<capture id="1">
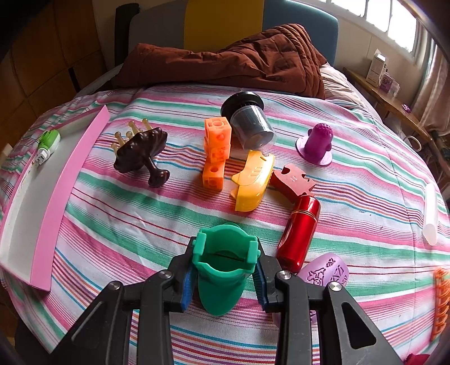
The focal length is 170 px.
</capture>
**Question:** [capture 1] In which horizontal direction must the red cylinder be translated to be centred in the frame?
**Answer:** left

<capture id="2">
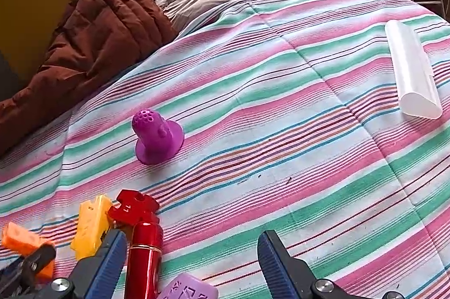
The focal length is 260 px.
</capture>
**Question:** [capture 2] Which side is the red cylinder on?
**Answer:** left

